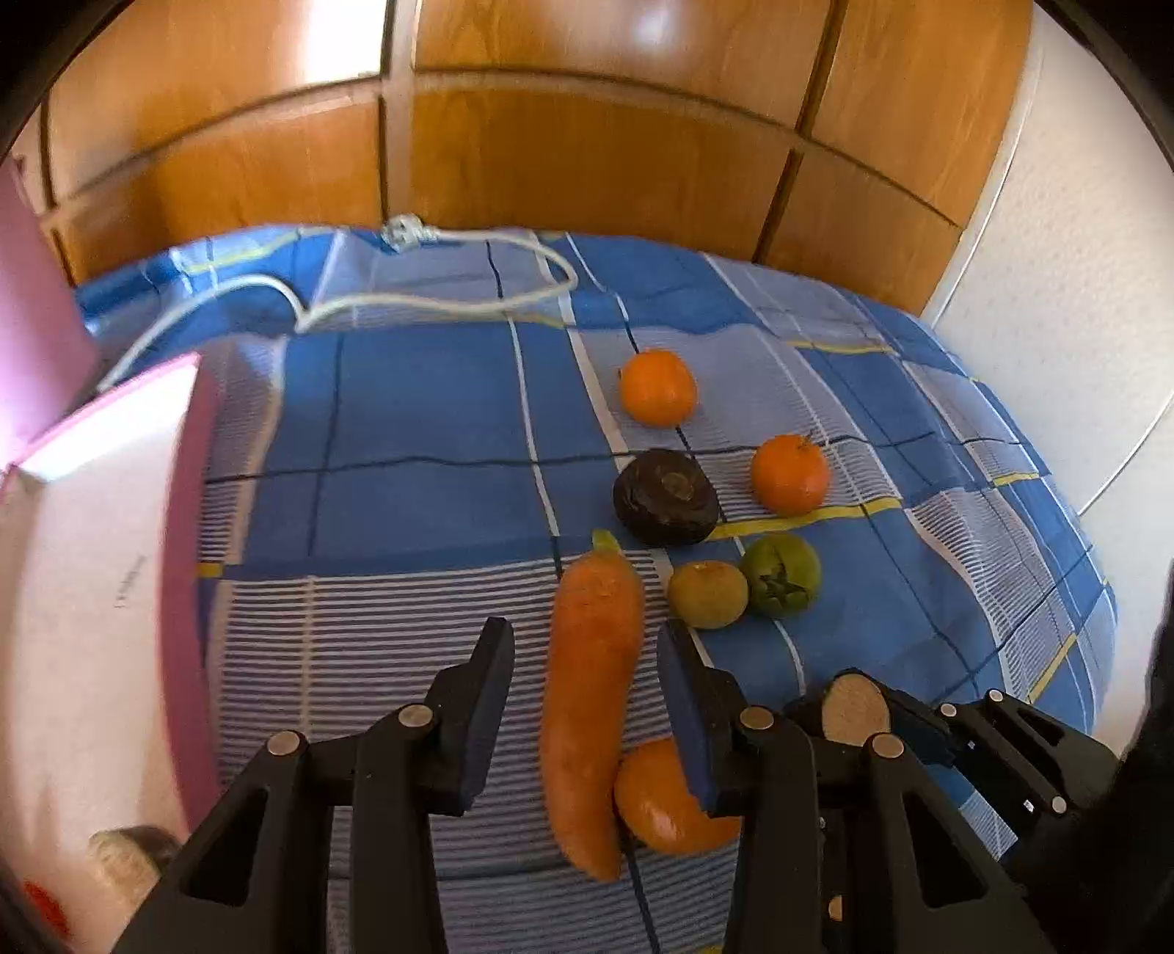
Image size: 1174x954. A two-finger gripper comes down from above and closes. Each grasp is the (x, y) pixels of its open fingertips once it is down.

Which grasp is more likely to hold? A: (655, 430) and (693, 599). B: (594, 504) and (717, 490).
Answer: B

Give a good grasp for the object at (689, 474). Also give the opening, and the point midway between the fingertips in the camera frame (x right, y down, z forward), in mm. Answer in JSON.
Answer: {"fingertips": [[579, 481], [740, 517]], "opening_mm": 69, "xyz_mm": [32, -5, 179]}

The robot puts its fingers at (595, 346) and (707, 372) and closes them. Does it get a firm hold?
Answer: No

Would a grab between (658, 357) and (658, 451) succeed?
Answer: Yes

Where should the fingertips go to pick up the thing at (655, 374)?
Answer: [[581, 381], [726, 416]]

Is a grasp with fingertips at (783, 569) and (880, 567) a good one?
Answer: No

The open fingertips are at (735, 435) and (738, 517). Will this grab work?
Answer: No

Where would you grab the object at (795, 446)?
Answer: [[725, 434], [833, 549]]

